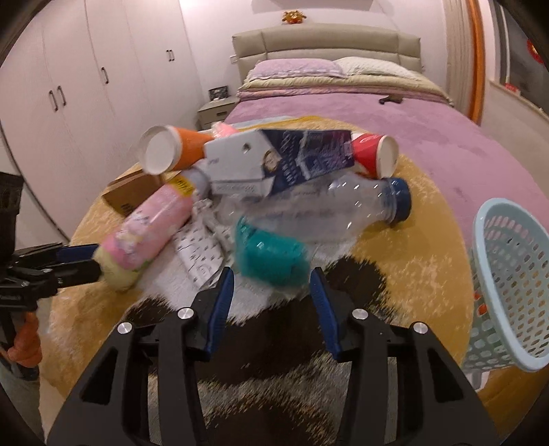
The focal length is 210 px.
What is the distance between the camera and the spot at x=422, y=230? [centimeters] Around 16.0 centimeters
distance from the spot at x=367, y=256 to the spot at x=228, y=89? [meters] Around 2.397 meters
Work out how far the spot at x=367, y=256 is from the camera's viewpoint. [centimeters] Around 15.9 centimeters
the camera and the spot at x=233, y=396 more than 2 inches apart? Yes
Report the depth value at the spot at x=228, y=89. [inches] Around 76.6 inches
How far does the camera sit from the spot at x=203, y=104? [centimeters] Around 203.6 centimeters
